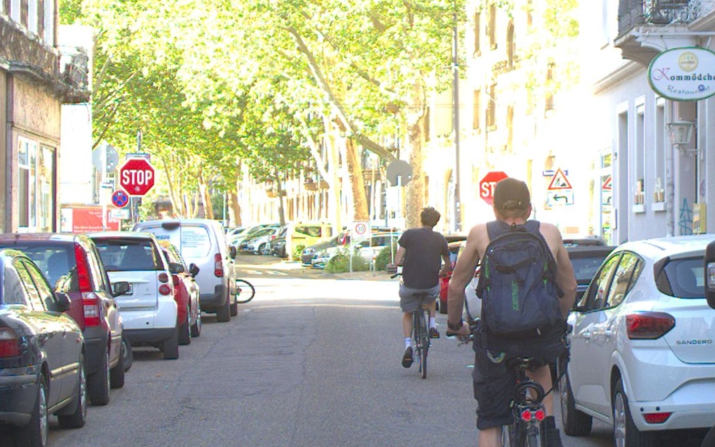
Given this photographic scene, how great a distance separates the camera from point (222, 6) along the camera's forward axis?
76.6m

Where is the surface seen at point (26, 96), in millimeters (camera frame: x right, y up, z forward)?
(-6239, 2379, 43005)

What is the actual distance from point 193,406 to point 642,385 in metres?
6.47

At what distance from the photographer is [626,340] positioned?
15.1 m

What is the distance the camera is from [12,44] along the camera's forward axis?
41.0 metres

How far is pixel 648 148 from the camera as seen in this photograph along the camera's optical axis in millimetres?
45820

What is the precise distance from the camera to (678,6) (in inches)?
1442

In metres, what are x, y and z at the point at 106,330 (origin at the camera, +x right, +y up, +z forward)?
(-2.17, -0.92, 19.72)

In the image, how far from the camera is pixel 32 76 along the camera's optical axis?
43.4 meters

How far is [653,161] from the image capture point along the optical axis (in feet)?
142

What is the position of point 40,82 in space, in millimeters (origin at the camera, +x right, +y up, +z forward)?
(-6083, 2695, 43788)

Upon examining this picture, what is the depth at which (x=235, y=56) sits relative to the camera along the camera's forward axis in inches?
3143

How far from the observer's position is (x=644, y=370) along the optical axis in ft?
47.6
